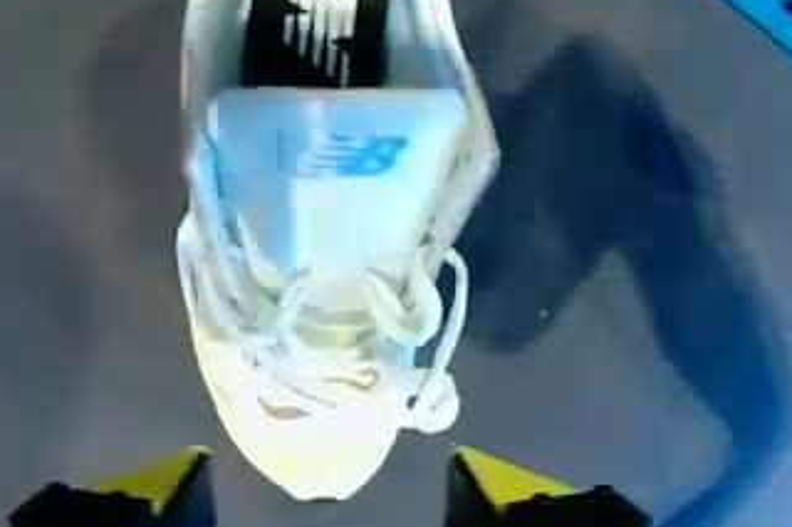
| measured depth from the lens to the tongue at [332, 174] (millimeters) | 133 |
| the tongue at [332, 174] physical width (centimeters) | 6.0 |
